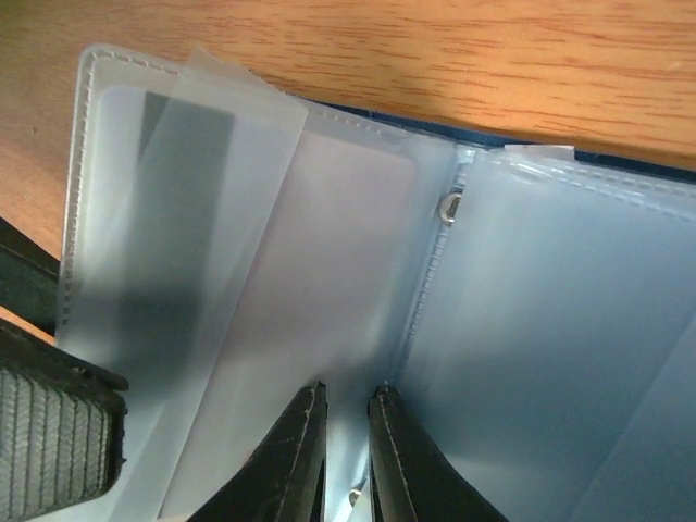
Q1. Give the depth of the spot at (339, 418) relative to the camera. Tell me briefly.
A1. 9.6cm.

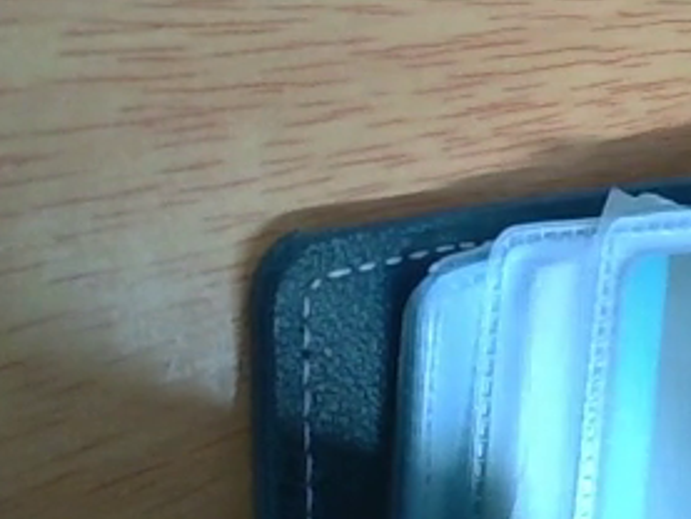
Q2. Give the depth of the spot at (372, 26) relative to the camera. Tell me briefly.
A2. 8.2cm.

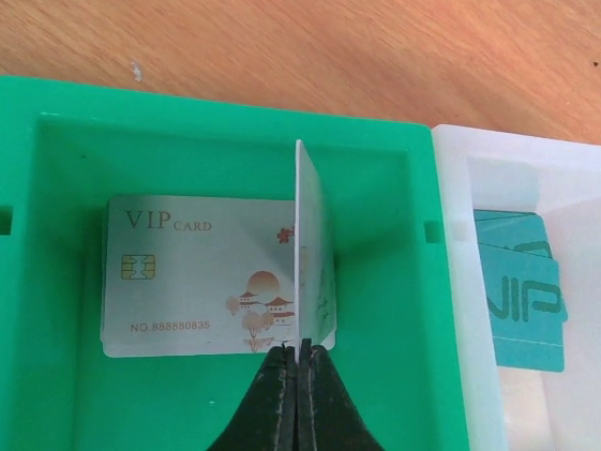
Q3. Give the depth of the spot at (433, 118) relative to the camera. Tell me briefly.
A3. 23.6cm.

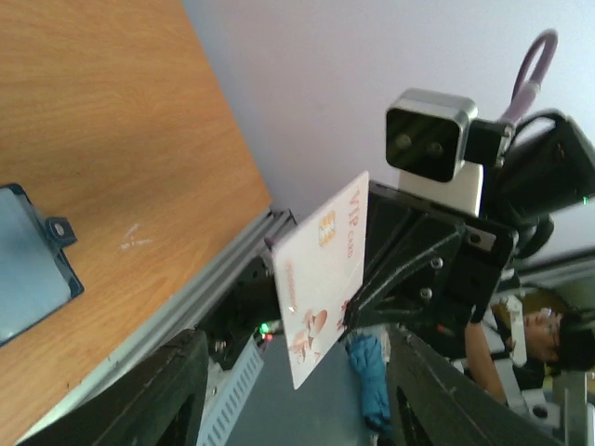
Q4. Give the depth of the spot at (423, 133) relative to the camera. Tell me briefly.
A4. 18.8cm.

